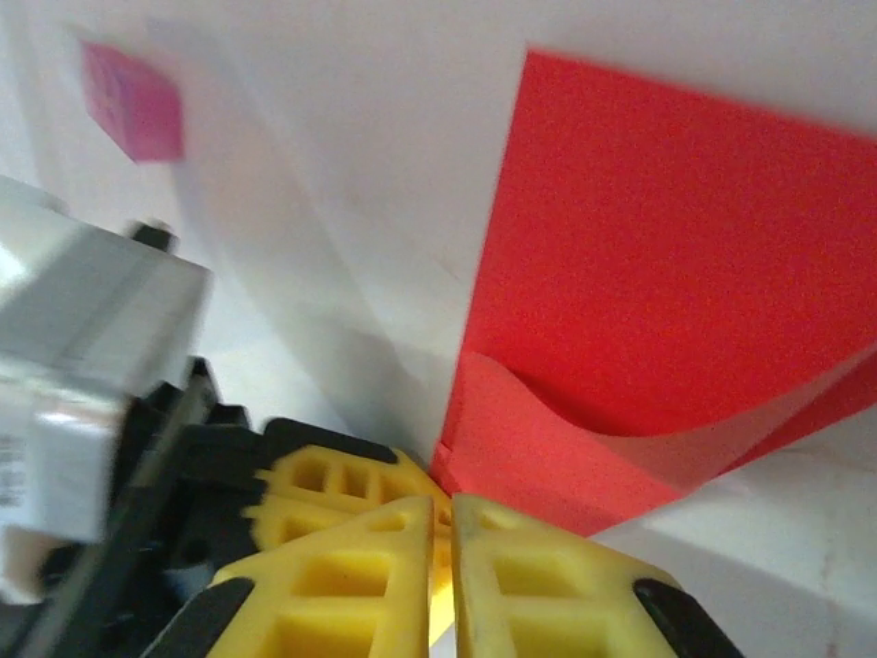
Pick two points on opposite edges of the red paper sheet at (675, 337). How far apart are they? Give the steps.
True span ~ 7.8 cm
Opposite edges: (635, 515), (730, 103)
Apparent span = sqrt((730 - 635)**2 + (515 - 103)**2) = 423 px
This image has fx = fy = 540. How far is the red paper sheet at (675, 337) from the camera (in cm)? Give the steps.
Distance from the camera = focal length * true span / apparent span = 540 * 7.8 / 423 = 10.0 cm
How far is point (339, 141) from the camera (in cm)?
16.4
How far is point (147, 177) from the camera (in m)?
0.325
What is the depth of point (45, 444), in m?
0.085
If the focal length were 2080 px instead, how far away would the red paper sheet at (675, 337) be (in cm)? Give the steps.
Distance from the camera = focal length * true span / apparent span = 2080 * 7.8 / 423 = 38.4 cm
